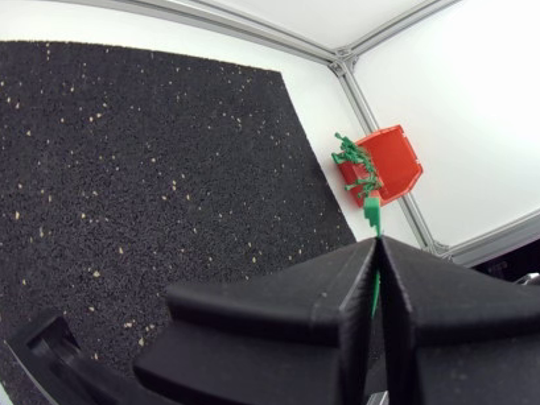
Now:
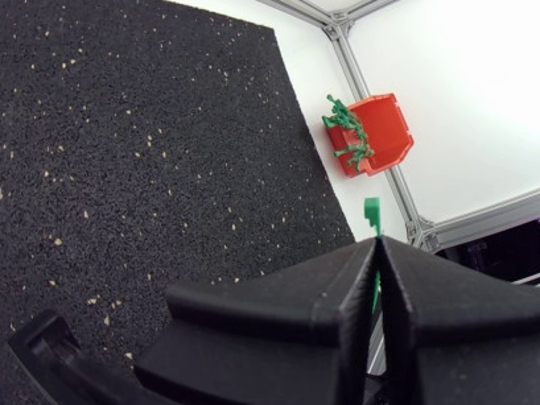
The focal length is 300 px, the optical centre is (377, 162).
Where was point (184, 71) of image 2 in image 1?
[200, 120]
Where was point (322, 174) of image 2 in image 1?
[335, 208]
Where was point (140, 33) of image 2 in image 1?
[157, 87]
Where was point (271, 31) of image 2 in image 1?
[278, 74]
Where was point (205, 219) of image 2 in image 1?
[227, 253]
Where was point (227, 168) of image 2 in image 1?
[246, 206]
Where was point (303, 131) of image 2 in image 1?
[314, 168]
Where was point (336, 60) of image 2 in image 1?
[343, 95]
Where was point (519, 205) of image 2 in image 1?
[531, 222]
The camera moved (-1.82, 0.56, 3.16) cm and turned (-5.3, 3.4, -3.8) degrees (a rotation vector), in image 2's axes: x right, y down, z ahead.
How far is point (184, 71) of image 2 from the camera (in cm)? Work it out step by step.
Match in image 1: (200, 120)
Lens distortion: too large to triangulate
Depth by eye ≈ 28.9 cm
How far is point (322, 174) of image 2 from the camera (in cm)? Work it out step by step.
Match in image 1: (335, 208)
Lens distortion: small
Corrected for the turn = (335, 208) rotated by (5.3, -3.4, 3.8) degrees = (315, 177)
Parallax in x = 315 - 322 = -7 px, too small to triangulate
Depth by eye ≈ 52.2 cm
